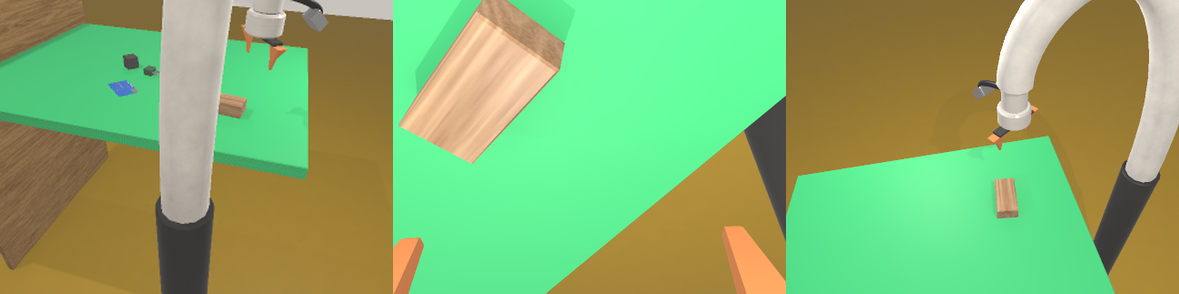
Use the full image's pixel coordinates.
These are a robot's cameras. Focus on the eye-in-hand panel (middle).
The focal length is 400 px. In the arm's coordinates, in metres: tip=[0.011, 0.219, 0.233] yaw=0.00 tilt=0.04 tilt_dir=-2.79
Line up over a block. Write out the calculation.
Block: pixel (484, 79)
Going straight down, the gripper lands at: (591, 14)
Offset right in the image ≈ -0.056 m
Offset up in the image ≈ -0.020 m
Image right, in the arm's axes = (cos(yaw), sin(yaw)) = (cos(0.00), sin(0.00)) = (1.000, 0.000)
Image up, in the arm's axes = (-sin(yaw), cos(yaw)) = (0.000, 1.000)
Move = offset right · image right + offset up · image up = -0.056 · (1.000, 0.000) + (-0.020) · (0.000, 1.000) = (-0.056, -0.020) m
New position = tip + move = (0.011, 0.219) + (-0.056, -0.020) = (-0.045, 0.199) m
Distance to move = √((-0.056)² + (-0.020)²) = 0.059 m
Already lined up (within 0.02 m)? 0.059 ≥ 0.02, so no
